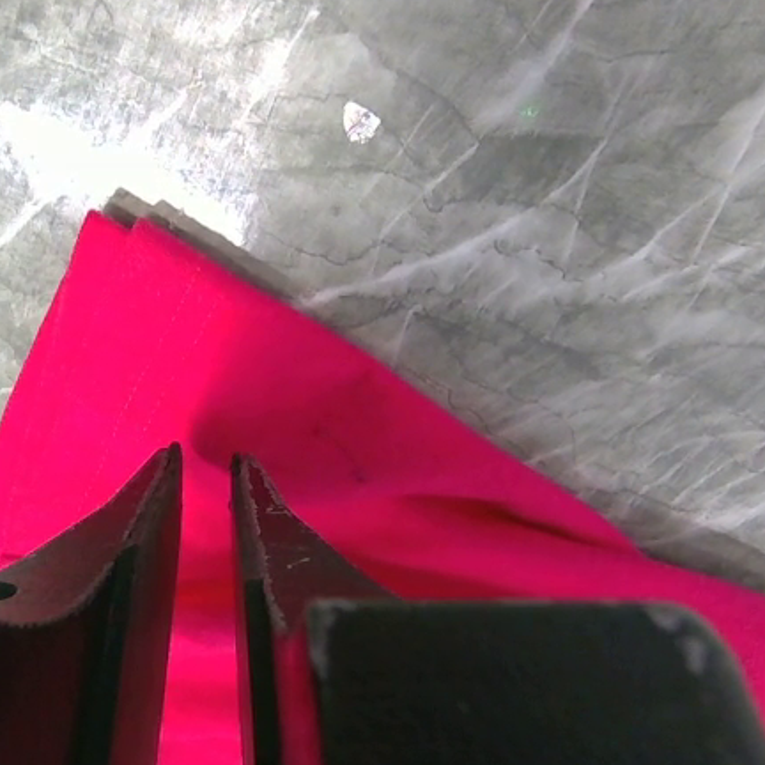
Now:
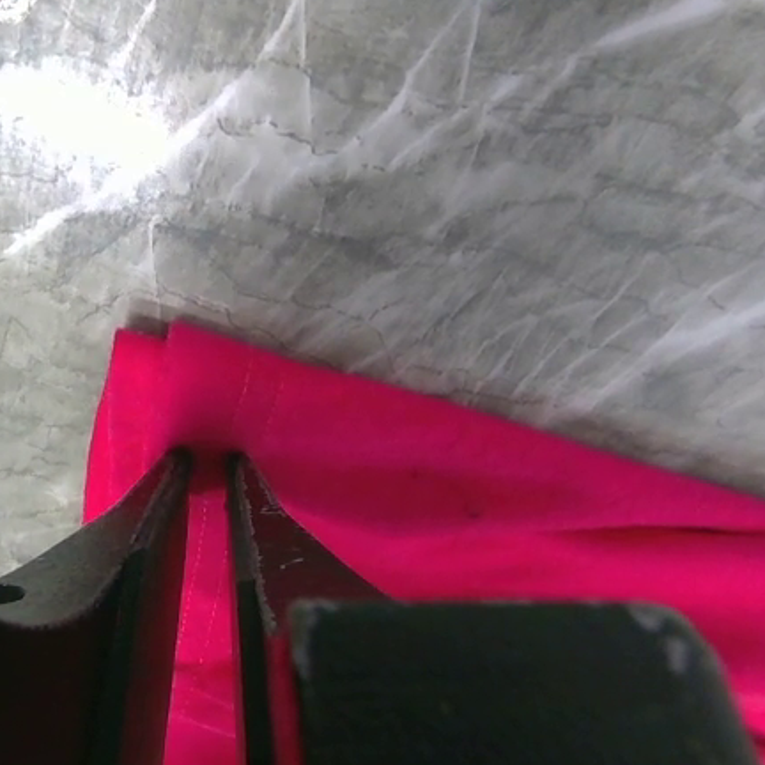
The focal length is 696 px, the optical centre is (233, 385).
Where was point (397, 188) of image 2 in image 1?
[623, 316]
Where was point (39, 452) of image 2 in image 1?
hidden
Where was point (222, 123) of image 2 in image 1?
[497, 243]
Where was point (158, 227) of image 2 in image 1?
[415, 315]
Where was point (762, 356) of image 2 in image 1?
out of view
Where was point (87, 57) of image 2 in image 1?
[406, 177]
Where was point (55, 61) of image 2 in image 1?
[379, 175]
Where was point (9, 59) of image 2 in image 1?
[343, 168]
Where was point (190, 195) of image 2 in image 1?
[451, 294]
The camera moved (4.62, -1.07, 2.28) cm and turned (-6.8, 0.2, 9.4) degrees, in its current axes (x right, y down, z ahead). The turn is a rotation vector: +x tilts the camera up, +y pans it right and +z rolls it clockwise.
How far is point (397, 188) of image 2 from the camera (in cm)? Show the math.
In image 1: (623, 316)
Lens distortion: small
Corrected for the turn = (623, 316) rotated by (6.8, -0.2, -9.4) degrees = (606, 167)
Shift in x = 606 - 397 = 209 px
Pixels from centre = 606 - 233 = 373 px
Depth = (focal length * move right - pixels from centre * move ahead) / shift = (696 * 4.62 - 373 * 2.28) / 209 = (3215.52 - 850.44) / 209 = 2365.08 / 209 = 11.3 cm
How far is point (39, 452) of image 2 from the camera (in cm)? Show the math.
In image 1: hidden, so can't triangulate
Depth by eye ~ 15.7 cm
